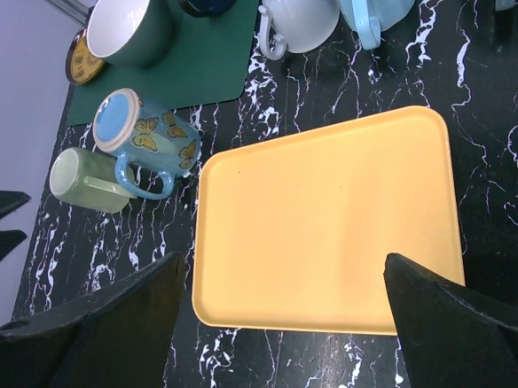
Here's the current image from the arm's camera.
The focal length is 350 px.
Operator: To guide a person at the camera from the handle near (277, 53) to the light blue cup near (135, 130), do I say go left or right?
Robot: left
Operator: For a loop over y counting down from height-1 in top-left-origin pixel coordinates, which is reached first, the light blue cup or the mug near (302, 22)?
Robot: the light blue cup
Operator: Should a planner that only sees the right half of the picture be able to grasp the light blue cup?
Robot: no
